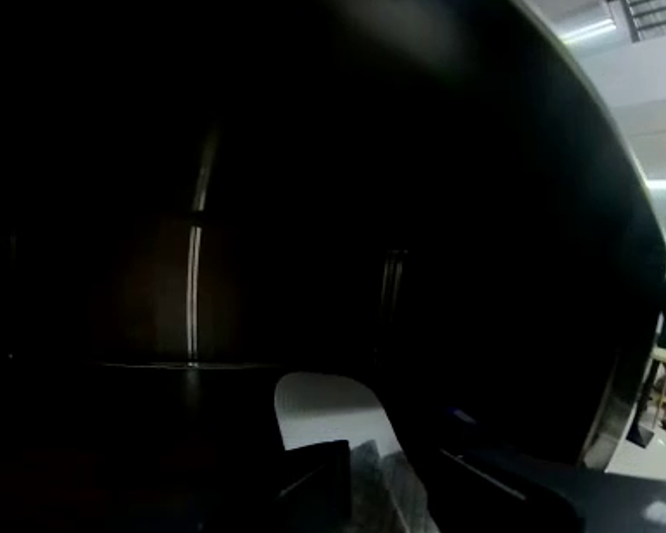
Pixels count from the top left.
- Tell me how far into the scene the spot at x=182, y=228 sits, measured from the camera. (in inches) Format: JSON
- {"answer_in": 15.8}
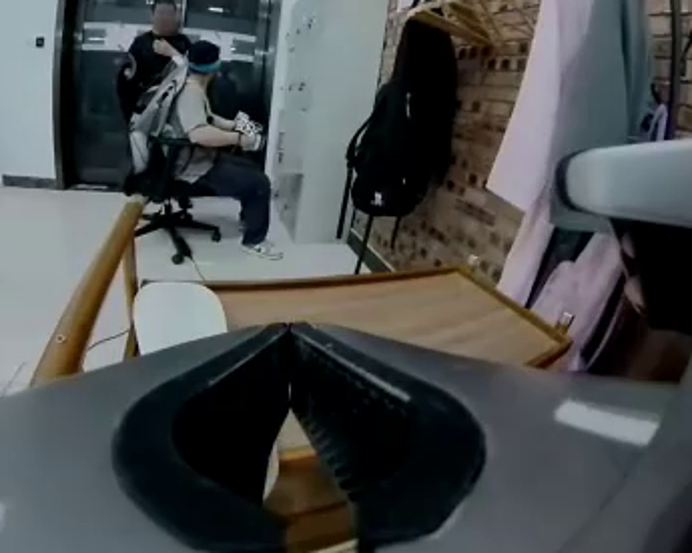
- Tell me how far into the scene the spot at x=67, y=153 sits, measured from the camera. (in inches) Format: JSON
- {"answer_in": 70.8}
